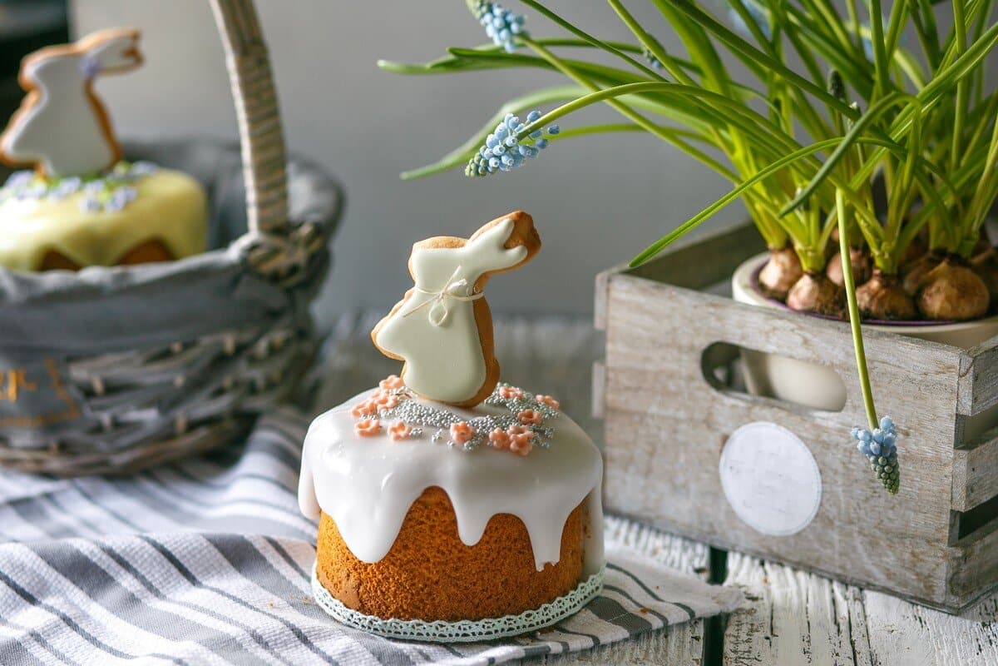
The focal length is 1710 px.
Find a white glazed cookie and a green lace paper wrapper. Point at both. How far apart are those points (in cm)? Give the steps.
White glazed cookie: at (453, 310), depth ≈ 62.1 cm
Green lace paper wrapper: at (463, 625), depth ≈ 61.7 cm
Offset across the image ≈ 11.3 cm
Depth offset = 62.1 - 61.7 = 0.4 cm
Total distance = √(offset across the image² + depth offset²) = √(11.3² + 0.4²) = 11.3 cm
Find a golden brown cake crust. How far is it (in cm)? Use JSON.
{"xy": [448, 567], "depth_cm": 61.2}
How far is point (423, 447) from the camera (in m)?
0.611
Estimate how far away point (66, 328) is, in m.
0.762
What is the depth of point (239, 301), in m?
0.789
